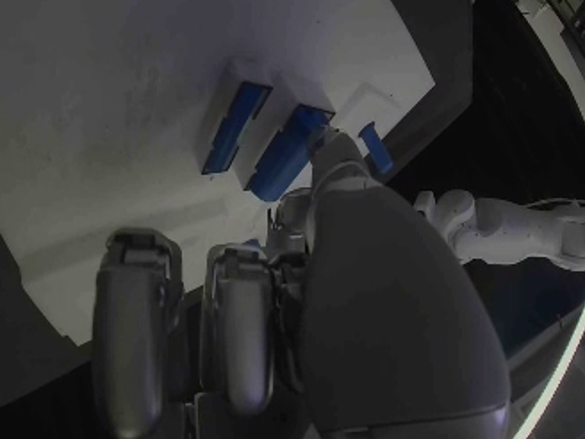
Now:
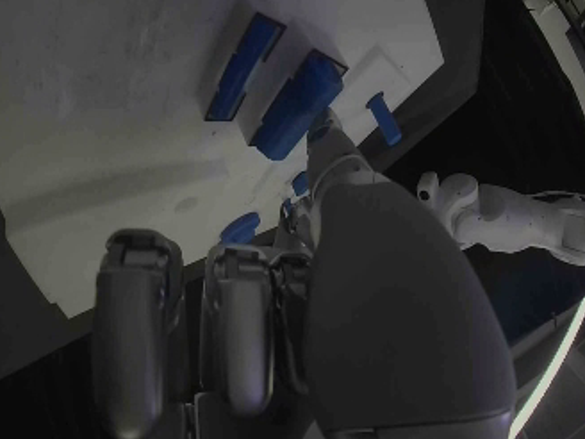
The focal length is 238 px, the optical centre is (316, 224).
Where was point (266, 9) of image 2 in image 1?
[253, 74]
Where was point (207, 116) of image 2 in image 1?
[204, 170]
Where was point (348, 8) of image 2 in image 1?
[333, 54]
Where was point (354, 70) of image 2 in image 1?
[342, 111]
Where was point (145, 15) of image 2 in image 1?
[141, 90]
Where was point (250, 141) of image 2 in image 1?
[245, 186]
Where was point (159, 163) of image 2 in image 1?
[162, 209]
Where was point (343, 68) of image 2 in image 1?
[330, 114]
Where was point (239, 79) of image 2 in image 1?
[232, 137]
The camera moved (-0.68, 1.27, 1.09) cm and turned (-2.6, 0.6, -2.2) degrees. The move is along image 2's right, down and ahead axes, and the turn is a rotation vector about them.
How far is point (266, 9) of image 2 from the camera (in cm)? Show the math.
Same point in image 1: (253, 74)
Lens distortion: too large to triangulate
Estimated depth: about 8.2 cm
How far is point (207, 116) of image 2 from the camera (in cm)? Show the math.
Same point in image 1: (204, 170)
Lens distortion: too large to triangulate
Estimated depth: about 11.0 cm
